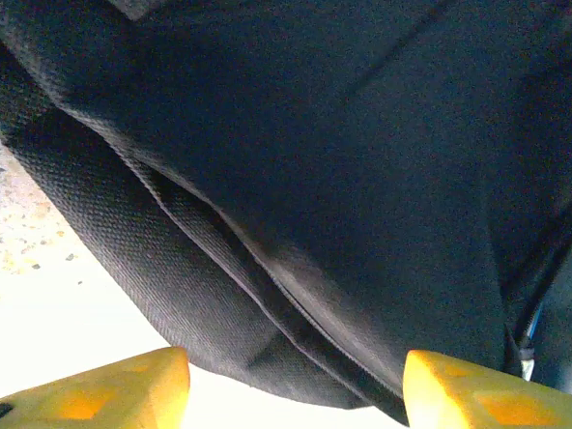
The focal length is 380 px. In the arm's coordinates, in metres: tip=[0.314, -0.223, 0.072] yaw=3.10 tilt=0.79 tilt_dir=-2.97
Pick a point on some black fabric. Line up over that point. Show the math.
Black fabric: at (326, 188)
Going straight down, the gripper lands at: (216, 315)
Gap right in the picture ≈ 0.040 m
Gap up in the picture ≈ 0.036 m
Picture right, in the arm's axes = (cos(yaw), sin(yaw)) = (cos(3.10), sin(3.10)) = (-0.999, 0.042)
Picture up, in the arm's axes = (-sin(yaw), cos(yaw)) = (-0.042, -0.999)
Move = gap right * picture right + gap up * picture up = 0.040 * (-0.999, 0.042) + 0.036 * (-0.042, -0.999) = (-0.041, -0.034) m
Goal = tip + move = (0.314, -0.223) + (-0.041, -0.034) = (0.273, -0.257) m
Length of the move = sqrt((-0.041)^2 + (-0.034)^2) = 0.053 m
Already lined up (within 0.02 m)? 0.053 >= 0.02, so no
